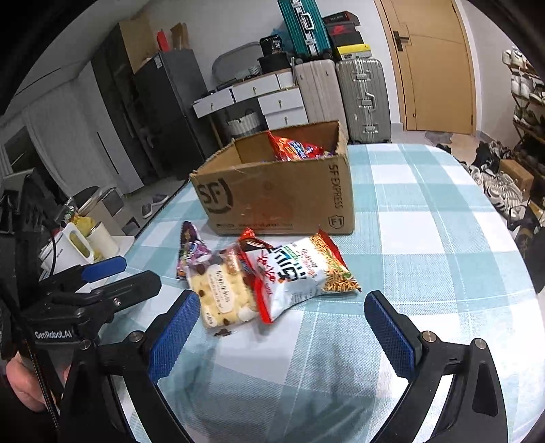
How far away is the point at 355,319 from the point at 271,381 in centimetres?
10.0

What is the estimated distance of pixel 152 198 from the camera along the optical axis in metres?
2.302

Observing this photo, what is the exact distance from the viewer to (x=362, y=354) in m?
0.153

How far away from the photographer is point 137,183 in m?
2.906

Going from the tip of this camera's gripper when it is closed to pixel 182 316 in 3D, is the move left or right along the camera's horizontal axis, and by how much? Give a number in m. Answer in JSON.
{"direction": "left", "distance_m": 0.049}

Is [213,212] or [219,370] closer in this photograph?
[219,370]

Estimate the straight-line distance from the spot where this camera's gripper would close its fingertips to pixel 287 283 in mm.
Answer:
45

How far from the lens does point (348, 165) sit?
0.211m

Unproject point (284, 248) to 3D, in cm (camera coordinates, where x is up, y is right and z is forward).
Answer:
(-1.5, 0.3, 19.8)

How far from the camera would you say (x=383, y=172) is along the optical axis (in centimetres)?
36.5

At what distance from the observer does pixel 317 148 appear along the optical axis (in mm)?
356

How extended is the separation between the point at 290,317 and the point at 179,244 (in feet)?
0.898

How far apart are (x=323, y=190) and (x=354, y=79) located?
178.4 cm

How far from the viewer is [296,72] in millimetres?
1434

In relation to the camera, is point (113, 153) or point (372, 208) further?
point (113, 153)

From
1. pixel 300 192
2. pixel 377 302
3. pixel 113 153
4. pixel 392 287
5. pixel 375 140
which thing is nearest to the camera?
pixel 377 302

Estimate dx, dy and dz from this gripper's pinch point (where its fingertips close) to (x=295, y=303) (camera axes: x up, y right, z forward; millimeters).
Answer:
(-35, 13, 75)

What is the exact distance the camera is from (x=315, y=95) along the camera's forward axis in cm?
155.4

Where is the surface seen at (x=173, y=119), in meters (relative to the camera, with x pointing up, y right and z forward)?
(1.324, -1.265, 1.924)

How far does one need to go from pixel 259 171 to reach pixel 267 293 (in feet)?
0.459

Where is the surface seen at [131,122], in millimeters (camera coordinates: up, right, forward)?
(1574, -2147, 2079)

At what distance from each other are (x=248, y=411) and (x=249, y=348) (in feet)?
0.225

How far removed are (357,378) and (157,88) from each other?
9.031ft

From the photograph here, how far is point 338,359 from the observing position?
158 millimetres

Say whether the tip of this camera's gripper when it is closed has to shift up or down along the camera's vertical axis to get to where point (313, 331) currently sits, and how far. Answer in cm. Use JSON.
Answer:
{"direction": "down", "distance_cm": 6.0}

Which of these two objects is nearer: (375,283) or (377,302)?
(377,302)

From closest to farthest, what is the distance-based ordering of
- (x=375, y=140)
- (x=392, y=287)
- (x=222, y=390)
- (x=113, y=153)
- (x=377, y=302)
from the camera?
(x=377, y=302), (x=222, y=390), (x=392, y=287), (x=375, y=140), (x=113, y=153)
